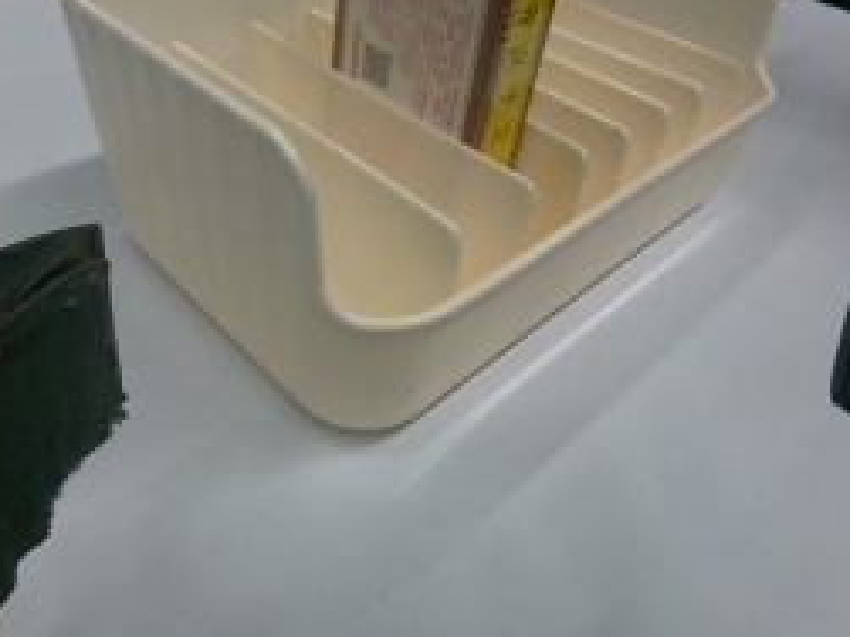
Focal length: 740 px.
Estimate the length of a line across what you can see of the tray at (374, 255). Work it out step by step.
True size ~ 22.2 cm
Edge pixels: (121, 203), (761, 114)
Size in pixels = sqrt((761 - 121)**2 + (203 - 114)**2) = 646 px
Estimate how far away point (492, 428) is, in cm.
20.8
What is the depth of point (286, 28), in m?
0.268
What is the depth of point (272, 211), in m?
0.159
